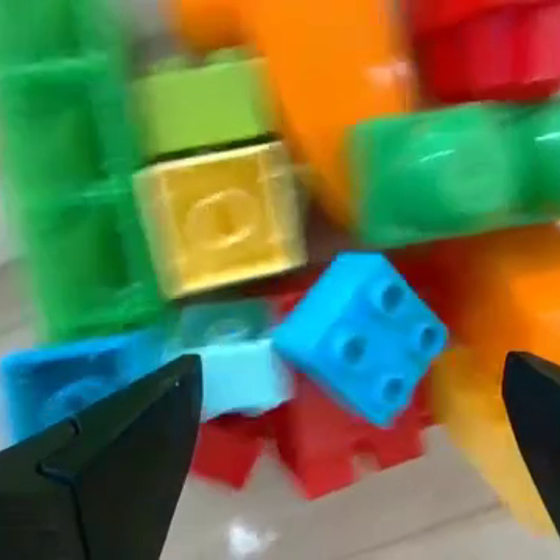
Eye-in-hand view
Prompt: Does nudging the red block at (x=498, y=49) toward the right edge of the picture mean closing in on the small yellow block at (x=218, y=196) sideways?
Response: No

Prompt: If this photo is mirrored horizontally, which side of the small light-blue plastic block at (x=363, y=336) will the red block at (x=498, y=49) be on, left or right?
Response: Left

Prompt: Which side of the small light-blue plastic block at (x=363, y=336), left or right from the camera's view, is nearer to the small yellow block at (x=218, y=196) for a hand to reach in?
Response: Left

